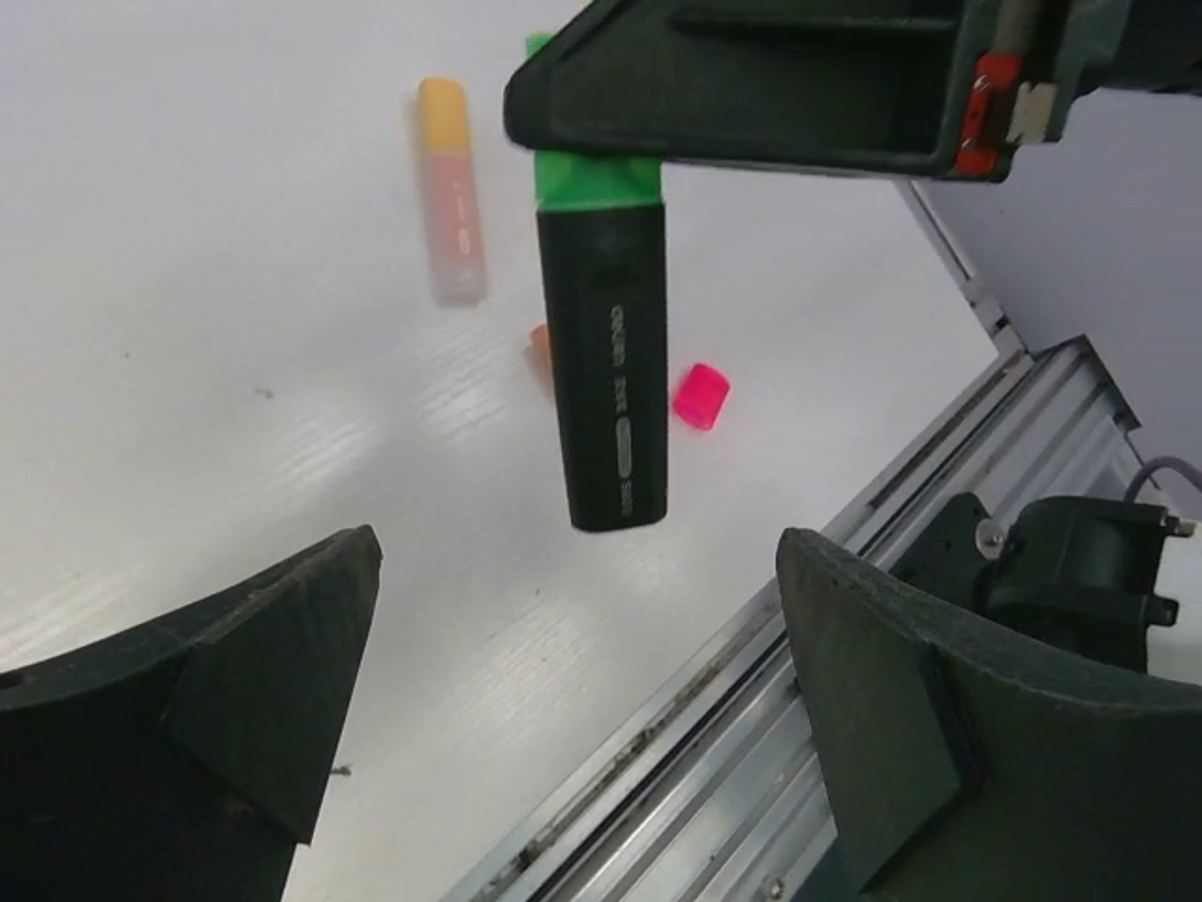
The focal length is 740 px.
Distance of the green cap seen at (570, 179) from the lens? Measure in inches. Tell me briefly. Somewhere near 5.7 in.
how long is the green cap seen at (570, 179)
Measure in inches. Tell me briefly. Somewhere around 1.0 in.
